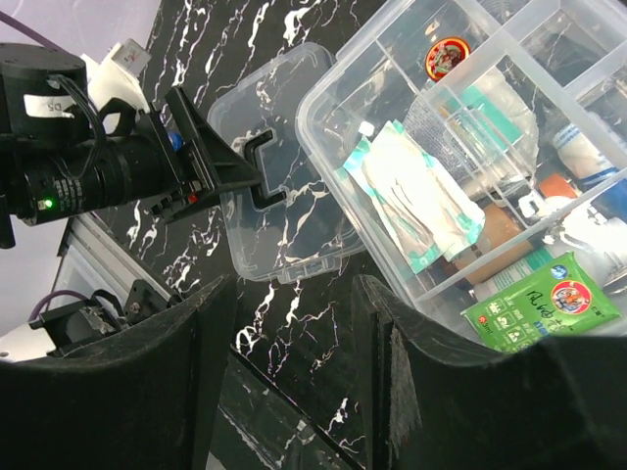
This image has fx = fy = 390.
the spot at pixel (429, 350) depth value	75 mm
the spot at pixel (307, 181) depth value	402 mm
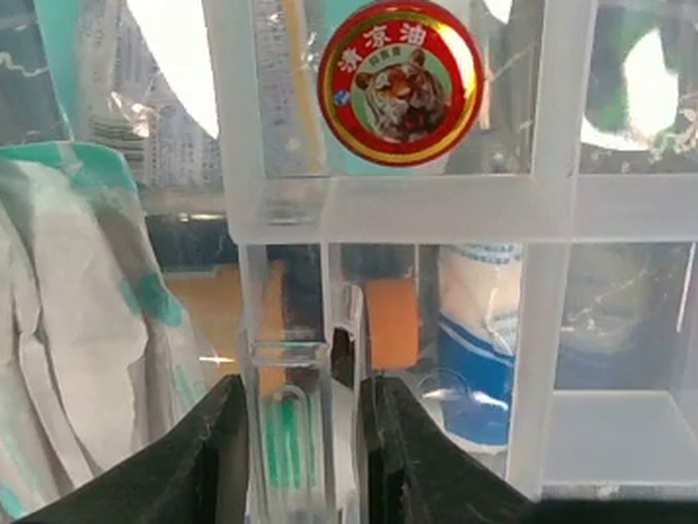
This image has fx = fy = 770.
the spot at pixel (81, 206) depth value	141 mm
the spot at pixel (43, 493) depth value	151 mm
